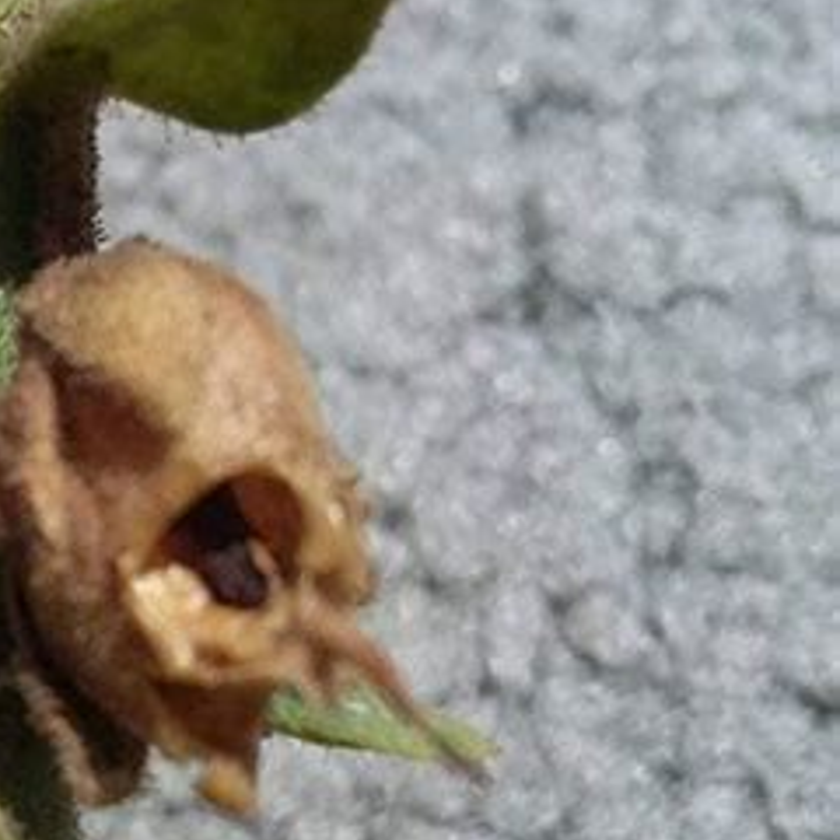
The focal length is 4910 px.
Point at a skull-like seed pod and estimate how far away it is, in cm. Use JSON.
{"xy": [166, 519], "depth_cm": 10.7}
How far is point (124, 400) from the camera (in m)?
0.108
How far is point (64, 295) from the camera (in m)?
0.111
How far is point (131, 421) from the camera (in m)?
0.108
